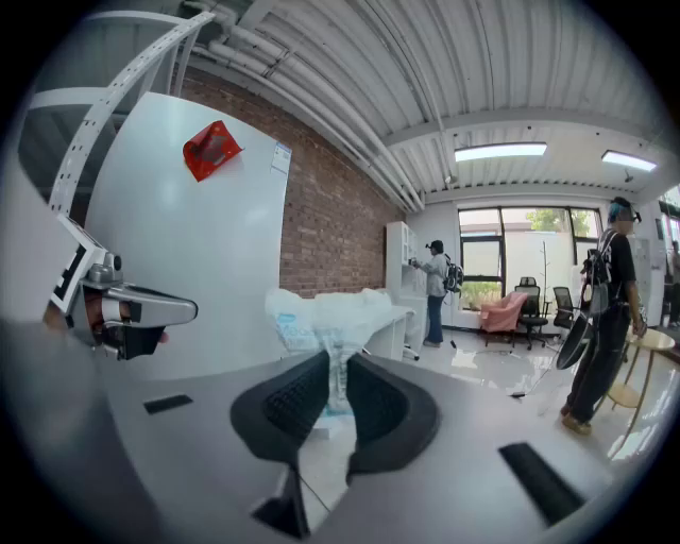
Question: How far into the scene is the surface at (296, 340), counting from the camera? Don't use digits.
Answer: eleven centimetres

Question: If you stretched a string from the surface at (421, 321) straight to the surface at (271, 210), how long would it be? Don't use digits.
Answer: two hundred twenty-seven centimetres

Question: What is the Euclidean distance between the surface at (248, 239) and the surface at (488, 279)? Don't use digits.
Answer: four hundred centimetres

Question: Which of these is closer to the viewer: the surface at (488, 279) or the surface at (472, 350)?
Answer: the surface at (472, 350)

Question: So how far away from us is the surface at (398, 132) in this picture? Don't use digits.
Answer: one hundred fifty-seven centimetres

Question: what is distance of the surface at (271, 210) to the camera
Don't use digits.
Answer: forty-five centimetres

Question: Is the surface at (421, 321) or the surface at (248, 239) the nearer one?
Answer: the surface at (248, 239)

Question: So how far is the surface at (296, 340) from the surface at (398, 132)? Don't use digits.
Answer: two hundred forty-eight centimetres

